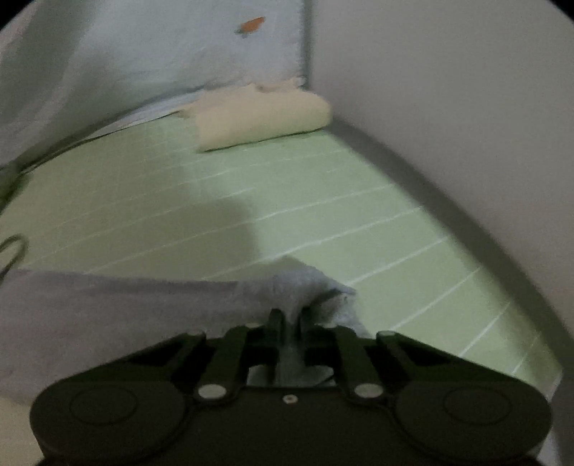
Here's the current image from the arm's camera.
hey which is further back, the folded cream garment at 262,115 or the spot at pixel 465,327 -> In terms of distance to the camera, between the folded cream garment at 262,115 and the spot at pixel 465,327 the larger belongs to the folded cream garment at 262,115.
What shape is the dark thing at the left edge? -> It is a thin, curved loop or hook shape.
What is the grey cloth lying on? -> A pale green striped surface
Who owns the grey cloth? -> Can't tell from the photo
